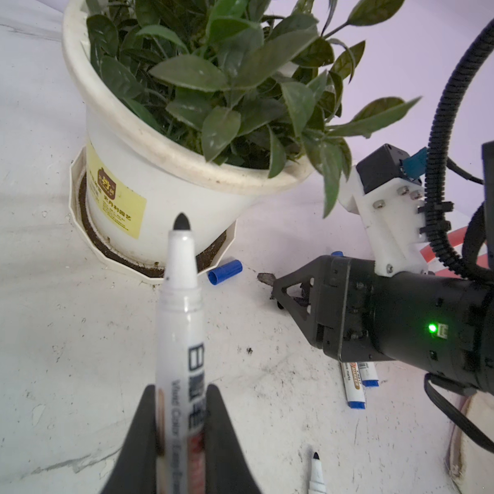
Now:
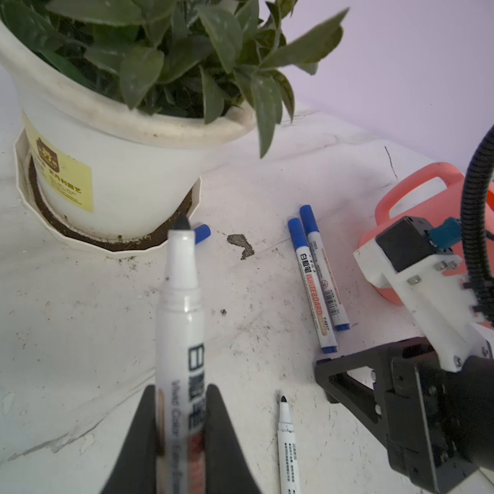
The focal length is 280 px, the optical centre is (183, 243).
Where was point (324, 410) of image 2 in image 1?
[347, 471]
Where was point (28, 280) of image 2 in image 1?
[68, 295]
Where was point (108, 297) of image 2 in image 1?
[140, 321]
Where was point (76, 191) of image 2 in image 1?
[126, 218]
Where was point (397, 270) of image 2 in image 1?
moved
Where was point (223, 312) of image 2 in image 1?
[249, 351]
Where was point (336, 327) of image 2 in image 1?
[364, 382]
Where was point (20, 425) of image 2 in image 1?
[47, 439]
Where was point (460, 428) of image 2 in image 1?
moved
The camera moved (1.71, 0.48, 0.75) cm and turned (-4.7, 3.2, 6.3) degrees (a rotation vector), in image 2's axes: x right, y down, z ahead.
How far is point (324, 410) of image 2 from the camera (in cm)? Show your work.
Same point in image 1: (347, 471)
Lens distortion: small, but non-square pixels can throw off triangulation
Depth by eye ≈ 24.8 cm
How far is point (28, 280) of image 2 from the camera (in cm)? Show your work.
Same point in image 1: (68, 295)
Lens distortion: small
Without the rotation = (68, 295) rotated by (4.7, -3.2, -6.3) degrees = (56, 286)
Shift in x = 56 − 28 = 28 px
Pixels from centre = 56 − 183 = -127 px
Depth = (focal length × move right − pixels from centre × move ahead) ÷ shift = (280 × 1.71 − (-127) × 0.75) ÷ 28 = (478.8 − (-95.25)) ÷ 28 = 574.05 ÷ 28 = 20.5 cm
